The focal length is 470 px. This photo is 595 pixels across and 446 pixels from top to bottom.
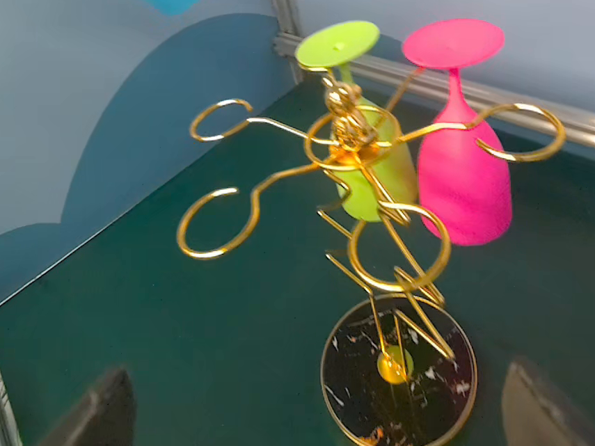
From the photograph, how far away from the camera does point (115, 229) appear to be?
0.825 meters

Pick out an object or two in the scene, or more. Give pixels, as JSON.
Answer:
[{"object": "pink glass", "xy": [460, 177]}, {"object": "gold wire wine glass rack", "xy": [348, 156]}]

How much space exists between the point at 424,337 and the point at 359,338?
74mm

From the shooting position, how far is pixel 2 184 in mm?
760

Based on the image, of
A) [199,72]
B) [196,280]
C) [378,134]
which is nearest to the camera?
[378,134]

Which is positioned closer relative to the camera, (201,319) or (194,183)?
(201,319)

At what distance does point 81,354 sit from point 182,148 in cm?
39.9

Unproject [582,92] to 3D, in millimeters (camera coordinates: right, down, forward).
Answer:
(378, -162, 595)

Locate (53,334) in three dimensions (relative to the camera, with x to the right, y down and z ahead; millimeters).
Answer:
(-336, 135, 701)

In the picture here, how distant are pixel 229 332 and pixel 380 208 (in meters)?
0.331

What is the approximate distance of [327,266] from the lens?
2.126 ft

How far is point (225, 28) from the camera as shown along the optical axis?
34.67 inches

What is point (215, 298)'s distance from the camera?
66.7cm

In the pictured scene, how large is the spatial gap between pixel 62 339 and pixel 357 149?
55.0 centimetres

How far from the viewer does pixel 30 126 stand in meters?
0.745

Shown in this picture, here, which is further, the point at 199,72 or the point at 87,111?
the point at 199,72

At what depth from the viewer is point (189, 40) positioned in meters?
0.845

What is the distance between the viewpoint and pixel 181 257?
737mm
